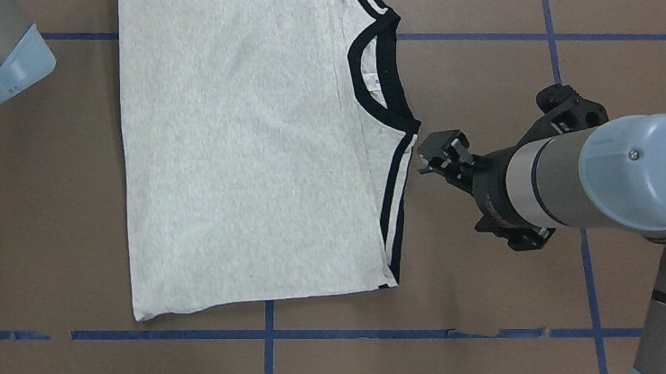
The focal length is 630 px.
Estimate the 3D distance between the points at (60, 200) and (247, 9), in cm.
36.3
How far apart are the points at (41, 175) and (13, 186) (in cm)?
3.9
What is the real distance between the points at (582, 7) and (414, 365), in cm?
56.4
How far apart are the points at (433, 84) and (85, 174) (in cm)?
48.5
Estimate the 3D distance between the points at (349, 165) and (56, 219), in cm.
38.1
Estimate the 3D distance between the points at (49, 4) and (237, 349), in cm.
54.4
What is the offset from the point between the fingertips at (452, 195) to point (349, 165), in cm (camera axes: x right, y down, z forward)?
-10.7, -2.5, 10.3
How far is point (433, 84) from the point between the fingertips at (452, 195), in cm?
20.5
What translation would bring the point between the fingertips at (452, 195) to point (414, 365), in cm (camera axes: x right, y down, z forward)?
-3.8, 20.5, 2.5
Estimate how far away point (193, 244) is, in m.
0.783
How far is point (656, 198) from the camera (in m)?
0.400
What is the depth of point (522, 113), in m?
0.860
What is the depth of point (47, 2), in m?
0.915
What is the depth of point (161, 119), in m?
0.843
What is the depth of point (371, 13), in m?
0.903
